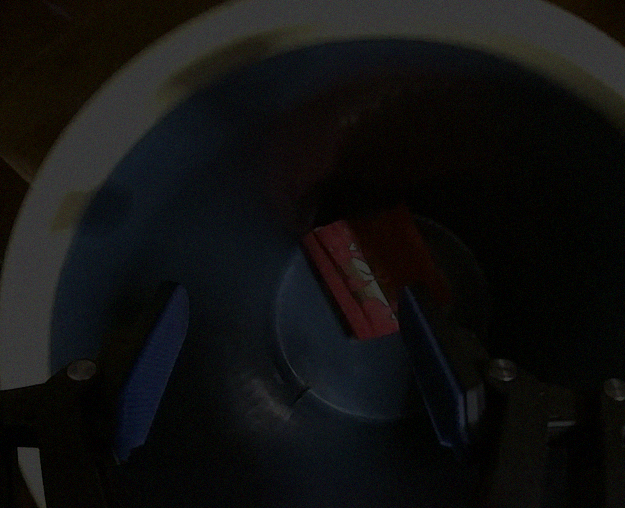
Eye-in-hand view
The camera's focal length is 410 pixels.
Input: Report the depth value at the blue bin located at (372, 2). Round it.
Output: 10 cm.
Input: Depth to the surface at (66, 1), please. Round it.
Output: 48 cm.
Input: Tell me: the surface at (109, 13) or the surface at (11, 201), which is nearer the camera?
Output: The surface at (109, 13).
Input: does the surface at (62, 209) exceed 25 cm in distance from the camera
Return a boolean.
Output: False
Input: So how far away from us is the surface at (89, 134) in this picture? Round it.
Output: 10 cm.
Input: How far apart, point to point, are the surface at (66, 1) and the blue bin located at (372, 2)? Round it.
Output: 64 cm.
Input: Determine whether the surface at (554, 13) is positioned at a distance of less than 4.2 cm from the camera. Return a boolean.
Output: False
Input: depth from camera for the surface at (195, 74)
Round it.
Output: 10 cm.
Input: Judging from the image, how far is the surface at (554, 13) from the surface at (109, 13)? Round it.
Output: 27 cm.
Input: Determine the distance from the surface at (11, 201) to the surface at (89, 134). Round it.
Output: 51 cm.
